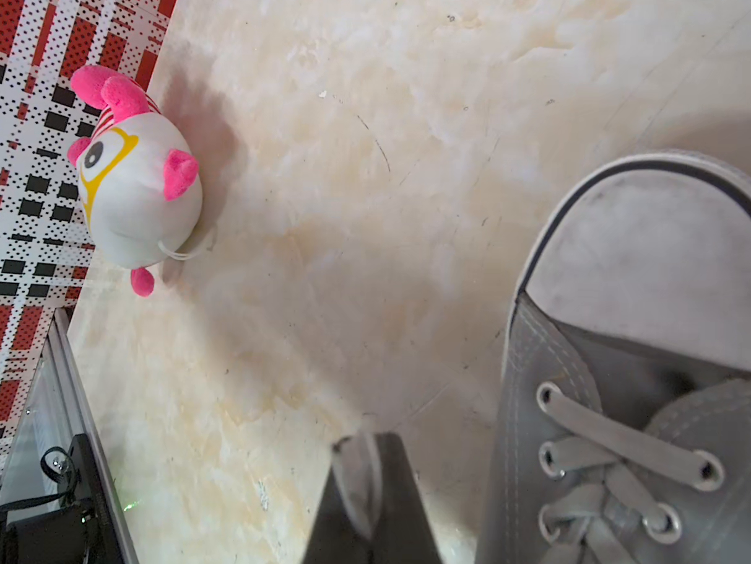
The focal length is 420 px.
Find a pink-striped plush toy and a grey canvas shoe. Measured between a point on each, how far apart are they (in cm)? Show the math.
Pink-striped plush toy: pixel (137, 181), depth ≈ 31.5 cm
Grey canvas shoe: pixel (667, 381), depth ≈ 11.1 cm
Difference across the image ≈ 26.3 cm
Depth difference = 31.5 − 11.1 = 20.4 cm
Total distance = √(difference across the image² + depth difference²) = √(26.3² + 20.4²) = 33.3 cm
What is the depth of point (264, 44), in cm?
34.9
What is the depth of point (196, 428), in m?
0.325
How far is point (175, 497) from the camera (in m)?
0.329
